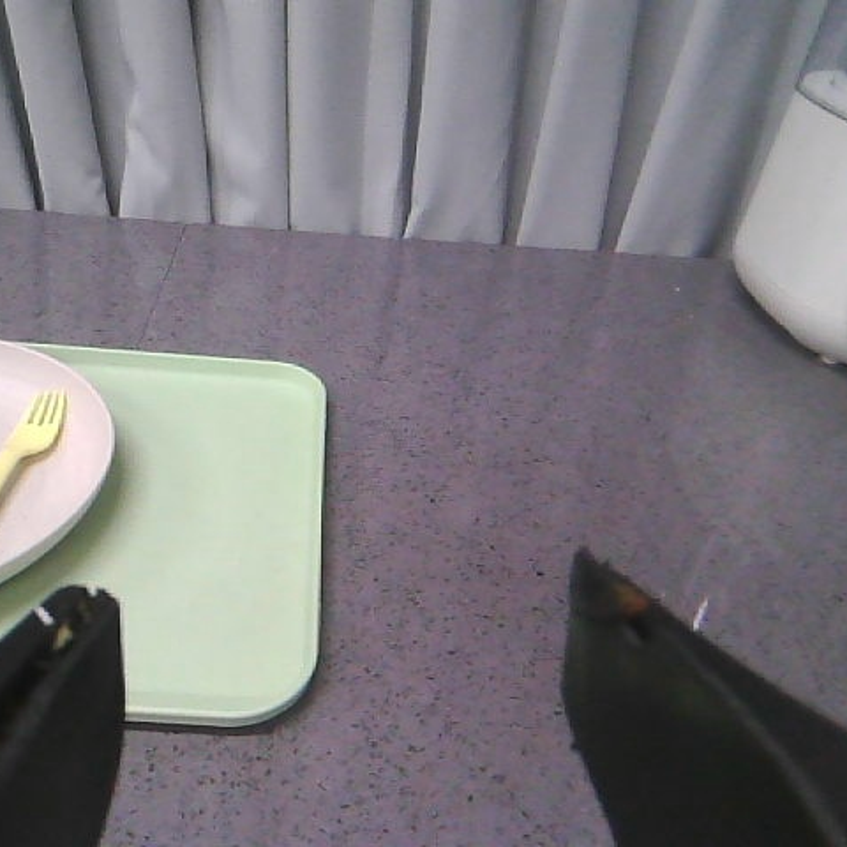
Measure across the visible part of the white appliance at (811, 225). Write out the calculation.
Physical size ≈ 23.0 cm
Endpoints: (811, 53), (811, 348)
Size in the image = 348 − 53 = 295 px
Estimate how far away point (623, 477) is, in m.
0.504
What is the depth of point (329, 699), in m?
0.362
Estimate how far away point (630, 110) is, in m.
0.712
